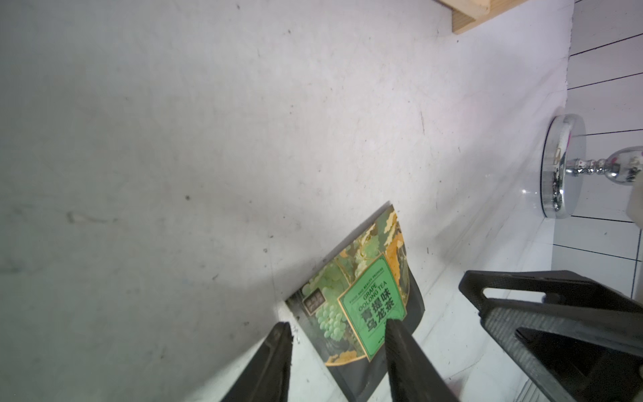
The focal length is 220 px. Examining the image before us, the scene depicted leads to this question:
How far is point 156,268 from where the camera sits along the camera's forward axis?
7.2 cm

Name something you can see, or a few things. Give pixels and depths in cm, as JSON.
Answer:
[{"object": "bag", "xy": [362, 299], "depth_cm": 12.5}]

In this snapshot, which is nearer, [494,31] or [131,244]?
[131,244]

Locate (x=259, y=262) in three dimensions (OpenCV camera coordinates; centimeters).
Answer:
(-2.9, 2.3, 9.1)

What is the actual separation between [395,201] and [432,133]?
5.6 centimetres

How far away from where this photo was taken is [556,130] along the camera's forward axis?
0.321 meters

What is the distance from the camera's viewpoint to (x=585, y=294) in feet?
0.451

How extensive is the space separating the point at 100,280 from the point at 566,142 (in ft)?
1.546

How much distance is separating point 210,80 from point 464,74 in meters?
0.179

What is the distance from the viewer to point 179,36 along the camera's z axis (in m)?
0.070

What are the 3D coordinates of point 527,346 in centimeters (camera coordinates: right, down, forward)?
(10.3, 7.2, 11.9)

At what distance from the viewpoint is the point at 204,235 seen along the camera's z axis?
0.079m

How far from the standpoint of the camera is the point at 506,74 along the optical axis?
219 mm

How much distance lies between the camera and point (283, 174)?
94mm

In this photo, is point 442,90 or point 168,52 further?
point 442,90

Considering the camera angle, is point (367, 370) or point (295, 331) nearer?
point (295, 331)

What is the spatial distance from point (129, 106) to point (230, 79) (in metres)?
0.031

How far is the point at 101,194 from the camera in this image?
0.207 feet
